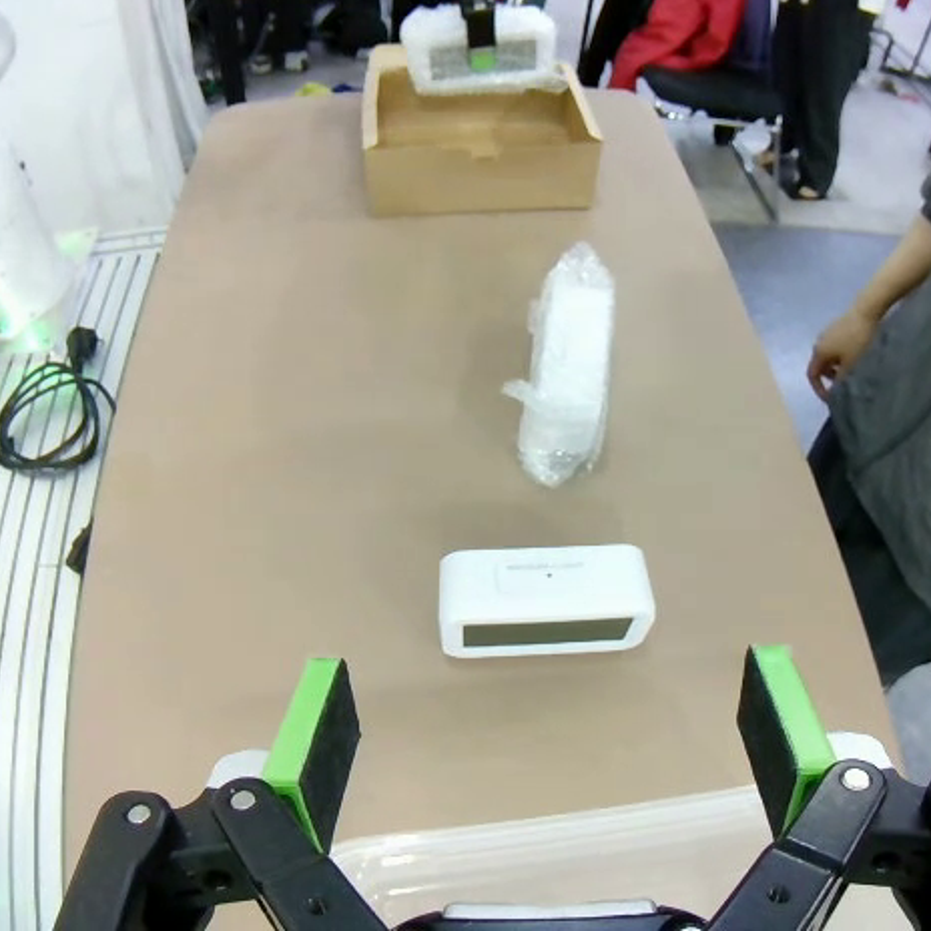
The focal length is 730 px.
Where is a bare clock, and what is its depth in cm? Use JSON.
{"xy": [548, 602], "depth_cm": 43.9}
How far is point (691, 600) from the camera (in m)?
0.526
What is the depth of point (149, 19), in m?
1.450
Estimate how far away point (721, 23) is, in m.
1.986
